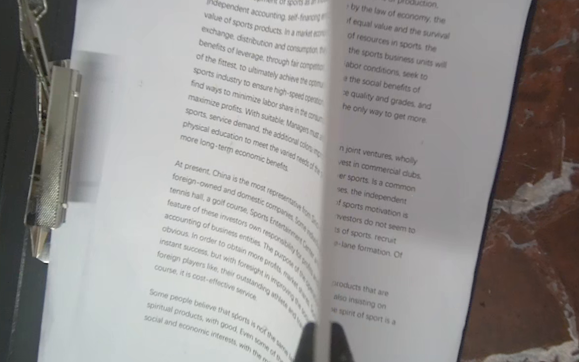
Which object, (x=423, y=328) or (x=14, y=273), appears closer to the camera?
(x=423, y=328)

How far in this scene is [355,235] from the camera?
0.168 metres

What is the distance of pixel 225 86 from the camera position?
166 millimetres

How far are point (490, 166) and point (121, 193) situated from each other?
18.6 cm

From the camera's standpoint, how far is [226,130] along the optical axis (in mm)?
170

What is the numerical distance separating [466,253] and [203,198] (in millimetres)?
135

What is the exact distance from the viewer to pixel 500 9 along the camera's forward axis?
0.472ft

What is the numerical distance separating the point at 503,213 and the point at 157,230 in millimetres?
176

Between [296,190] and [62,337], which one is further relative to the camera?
[62,337]

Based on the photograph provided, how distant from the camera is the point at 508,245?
0.537 feet

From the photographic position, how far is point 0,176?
0.625ft

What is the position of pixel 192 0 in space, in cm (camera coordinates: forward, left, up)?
(16.2, 4.8, 8.4)

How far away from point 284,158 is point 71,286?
12.9cm

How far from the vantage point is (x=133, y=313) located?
0.186m

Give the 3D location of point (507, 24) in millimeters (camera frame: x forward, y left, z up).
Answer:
(145, -104, 70)

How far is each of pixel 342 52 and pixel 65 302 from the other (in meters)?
0.188

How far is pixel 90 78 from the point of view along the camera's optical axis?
0.173 metres

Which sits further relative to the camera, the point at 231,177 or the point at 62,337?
the point at 62,337

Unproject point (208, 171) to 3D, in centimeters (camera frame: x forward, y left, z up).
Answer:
(17.4, 4.0, 0.5)

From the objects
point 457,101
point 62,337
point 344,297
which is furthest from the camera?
point 62,337

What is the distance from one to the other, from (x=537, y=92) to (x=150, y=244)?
20.8 centimetres

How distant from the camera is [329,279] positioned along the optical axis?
0.173m

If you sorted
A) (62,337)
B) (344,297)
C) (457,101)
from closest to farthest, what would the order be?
(457,101) < (344,297) < (62,337)
